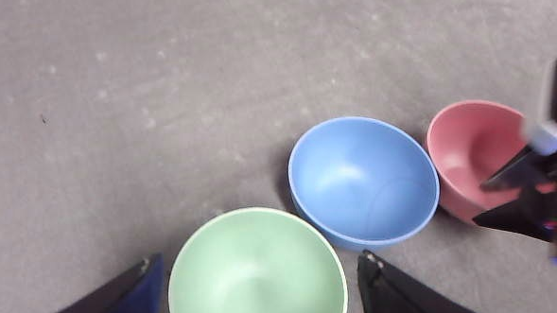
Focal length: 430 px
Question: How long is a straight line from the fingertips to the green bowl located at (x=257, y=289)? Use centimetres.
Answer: Distance is 30.8 centimetres.

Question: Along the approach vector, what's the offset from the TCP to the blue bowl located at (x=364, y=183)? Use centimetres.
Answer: The blue bowl located at (x=364, y=183): 34.7 centimetres.

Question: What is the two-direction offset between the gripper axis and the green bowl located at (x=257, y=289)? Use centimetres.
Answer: It's 0.4 centimetres left and 18.2 centimetres down.

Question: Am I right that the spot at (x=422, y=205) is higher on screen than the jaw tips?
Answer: Yes.

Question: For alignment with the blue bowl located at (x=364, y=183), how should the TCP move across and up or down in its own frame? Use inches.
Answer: You'd move 4.7 inches right and 4.2 inches down.

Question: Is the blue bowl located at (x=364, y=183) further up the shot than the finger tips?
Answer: Yes.

